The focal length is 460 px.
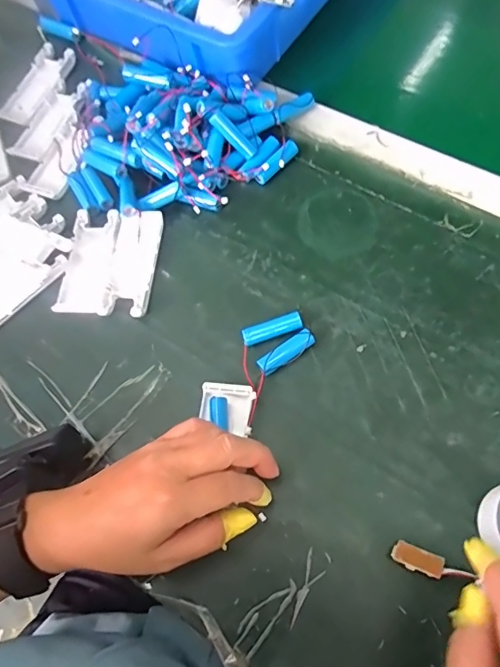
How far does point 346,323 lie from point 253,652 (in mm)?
247

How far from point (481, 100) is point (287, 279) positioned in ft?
1.817

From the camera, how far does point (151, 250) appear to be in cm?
42.4

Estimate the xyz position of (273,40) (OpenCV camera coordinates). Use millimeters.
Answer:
(25, -284, 463)

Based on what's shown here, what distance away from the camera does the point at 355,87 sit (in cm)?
70.7

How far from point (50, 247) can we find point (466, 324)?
1.192 feet

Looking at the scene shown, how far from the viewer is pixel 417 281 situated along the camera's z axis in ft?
1.272

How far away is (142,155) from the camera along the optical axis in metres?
0.430

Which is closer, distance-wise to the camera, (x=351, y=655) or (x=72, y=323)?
(x=351, y=655)

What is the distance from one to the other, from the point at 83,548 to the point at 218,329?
19.1 centimetres

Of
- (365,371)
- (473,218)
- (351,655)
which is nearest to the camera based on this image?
(351,655)

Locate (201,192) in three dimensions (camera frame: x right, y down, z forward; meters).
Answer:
(-0.044, -0.129, 0.439)

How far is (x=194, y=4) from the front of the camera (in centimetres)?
47.7

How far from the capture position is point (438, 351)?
0.360 meters

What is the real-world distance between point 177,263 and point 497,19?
61.2 centimetres

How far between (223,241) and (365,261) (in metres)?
0.129

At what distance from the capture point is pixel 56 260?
0.424m

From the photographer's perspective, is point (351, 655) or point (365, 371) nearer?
point (351, 655)

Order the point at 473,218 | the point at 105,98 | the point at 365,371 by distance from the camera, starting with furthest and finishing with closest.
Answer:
the point at 105,98 → the point at 473,218 → the point at 365,371

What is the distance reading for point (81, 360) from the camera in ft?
1.305

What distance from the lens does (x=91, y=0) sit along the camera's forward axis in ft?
1.646

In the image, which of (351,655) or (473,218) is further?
(473,218)

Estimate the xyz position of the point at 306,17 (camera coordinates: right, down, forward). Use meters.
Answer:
(0.061, -0.329, 0.496)
